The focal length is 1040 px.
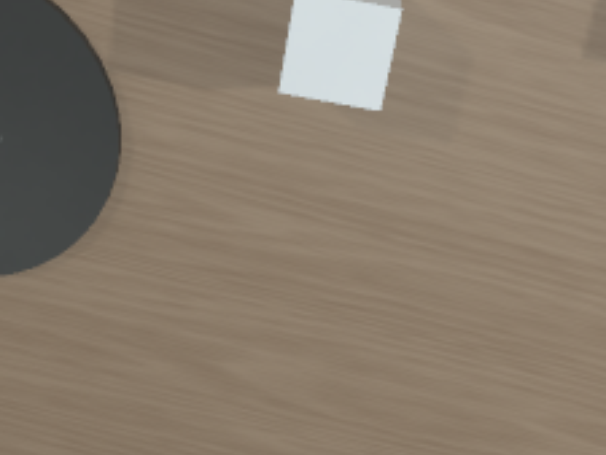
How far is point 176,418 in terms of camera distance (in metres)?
0.35

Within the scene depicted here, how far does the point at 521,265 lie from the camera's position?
12.49 inches

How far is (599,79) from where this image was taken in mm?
292

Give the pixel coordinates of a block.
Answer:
(340, 39)

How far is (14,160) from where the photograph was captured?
306 mm

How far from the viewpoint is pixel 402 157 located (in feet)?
1.00
